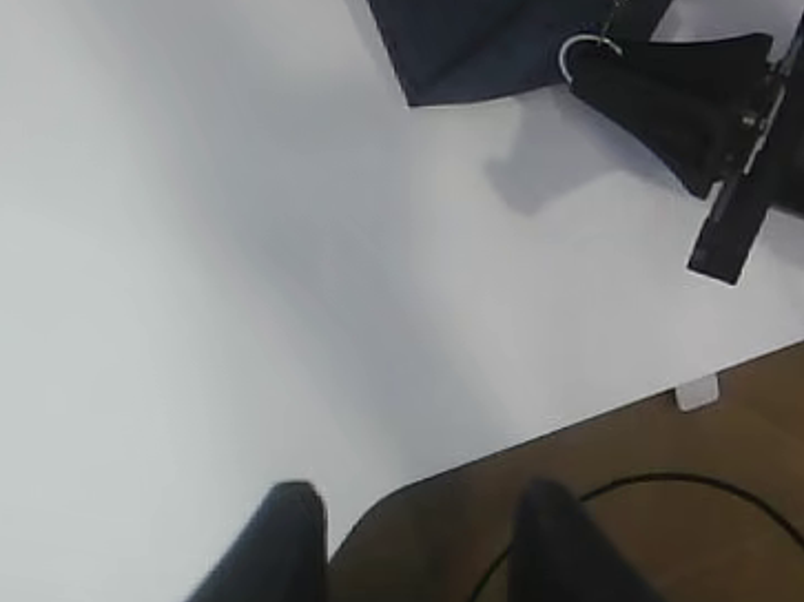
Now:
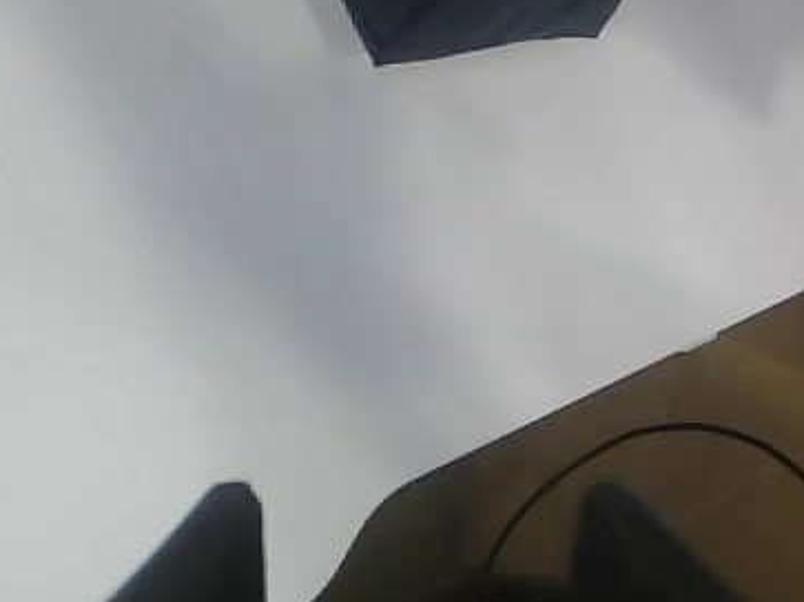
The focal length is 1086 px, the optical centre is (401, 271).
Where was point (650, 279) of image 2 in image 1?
[655, 327]
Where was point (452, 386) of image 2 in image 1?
[459, 412]
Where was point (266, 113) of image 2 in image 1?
[304, 140]
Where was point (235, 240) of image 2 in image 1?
[265, 256]
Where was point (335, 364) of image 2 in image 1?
[349, 381]
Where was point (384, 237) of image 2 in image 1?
[405, 265]
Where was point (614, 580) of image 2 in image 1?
on the gripper
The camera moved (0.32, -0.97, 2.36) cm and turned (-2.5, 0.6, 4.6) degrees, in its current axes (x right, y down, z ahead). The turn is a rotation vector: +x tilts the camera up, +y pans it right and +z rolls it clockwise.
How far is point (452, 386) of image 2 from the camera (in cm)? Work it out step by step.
In image 1: (459, 412)
Lens distortion: small
Without the rotation = (459, 412) rotated by (2.5, -0.6, -4.6) degrees = (457, 359)
Parallax in y = 359 - 386 = -27 px
Pixels from centre = 359 - 271 = 88 px
Depth = (focal length · move down - pixels from centre · move ahead) / parallax = (1086 · (-0.97) - 88 · 2.36) / (-27) = (-1053.42 - 207.68) / (-27) = -1261.1 / (-27) = 46.7 cm
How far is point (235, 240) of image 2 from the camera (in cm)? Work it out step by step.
In image 1: (265, 256)
Lens distortion: small
Without the rotation = (265, 256) rotated by (2.5, -0.6, -4.6) degrees = (251, 220)
Parallax in y = 220 - 240 = -20 px
Pixels from centre = 220 - 271 = -51 px
Depth = (focal length · move down - pixels from centre · move ahead) / parallax = (1086 · (-0.97) - (-51) · 2.36) / (-20) = (-1053.42 - (-120.36)) / (-20) = -933.06 / (-20) = 46.7 cm
